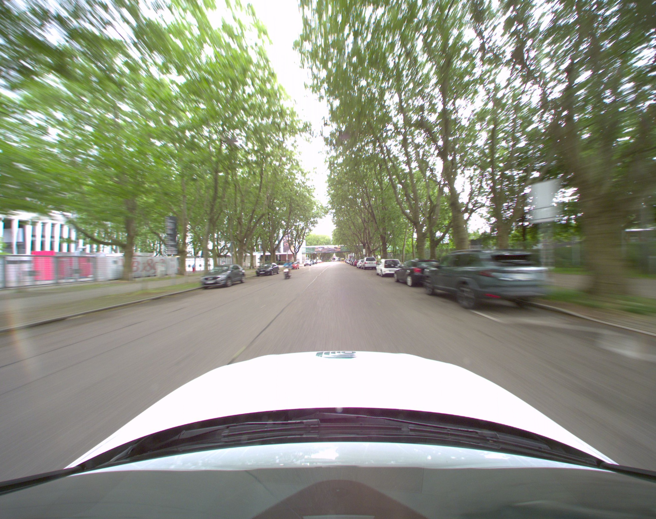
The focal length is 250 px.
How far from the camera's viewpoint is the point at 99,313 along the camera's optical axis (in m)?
9.18

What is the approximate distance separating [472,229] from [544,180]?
112ft

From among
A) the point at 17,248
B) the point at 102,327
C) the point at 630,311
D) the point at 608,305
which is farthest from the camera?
the point at 17,248

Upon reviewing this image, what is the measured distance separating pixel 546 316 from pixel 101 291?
21.5m

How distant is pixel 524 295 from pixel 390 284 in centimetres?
759

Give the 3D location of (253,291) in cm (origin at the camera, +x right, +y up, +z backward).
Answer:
(-416, -172, -1294)

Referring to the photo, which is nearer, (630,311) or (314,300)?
(630,311)

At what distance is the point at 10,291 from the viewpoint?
16384 mm

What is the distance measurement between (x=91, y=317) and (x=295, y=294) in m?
7.02

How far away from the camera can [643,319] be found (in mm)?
5181

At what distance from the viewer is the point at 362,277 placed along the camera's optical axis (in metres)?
18.9

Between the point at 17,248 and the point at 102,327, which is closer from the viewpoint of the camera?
the point at 102,327

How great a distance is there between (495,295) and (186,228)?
31.7m

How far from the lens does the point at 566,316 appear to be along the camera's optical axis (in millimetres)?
5796

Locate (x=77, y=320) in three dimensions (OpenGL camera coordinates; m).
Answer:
(-8.36, -2.01, -8.05)

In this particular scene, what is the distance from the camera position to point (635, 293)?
6.58 m

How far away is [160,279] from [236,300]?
1970cm

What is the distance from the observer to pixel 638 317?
5280 mm

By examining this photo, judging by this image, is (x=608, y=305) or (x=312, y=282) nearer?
(x=608, y=305)

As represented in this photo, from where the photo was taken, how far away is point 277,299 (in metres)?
9.46

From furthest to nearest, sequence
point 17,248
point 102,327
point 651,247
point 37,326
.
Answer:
point 17,248 → point 651,247 → point 37,326 → point 102,327

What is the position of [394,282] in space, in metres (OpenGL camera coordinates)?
(3.79, -1.45, -14.91)

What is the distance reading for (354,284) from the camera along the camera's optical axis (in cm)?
1364
